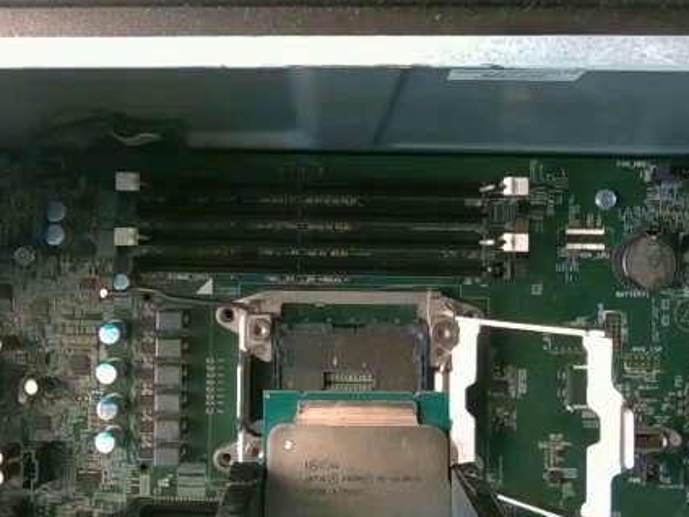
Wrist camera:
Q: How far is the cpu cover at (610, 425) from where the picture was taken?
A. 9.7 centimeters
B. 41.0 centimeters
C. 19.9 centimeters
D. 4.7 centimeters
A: C. 19.9 centimeters
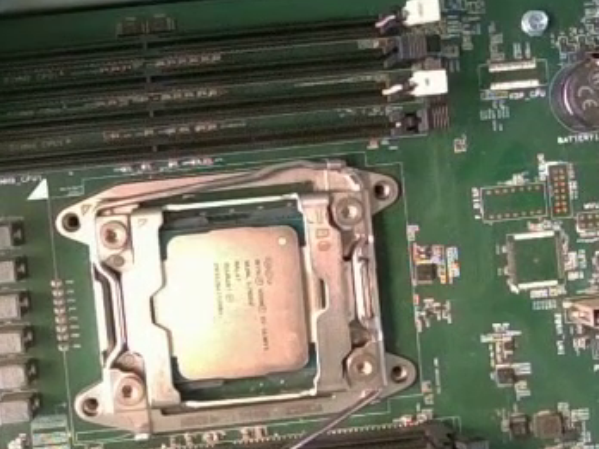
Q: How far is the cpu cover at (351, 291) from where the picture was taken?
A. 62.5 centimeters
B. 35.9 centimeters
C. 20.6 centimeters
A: C. 20.6 centimeters
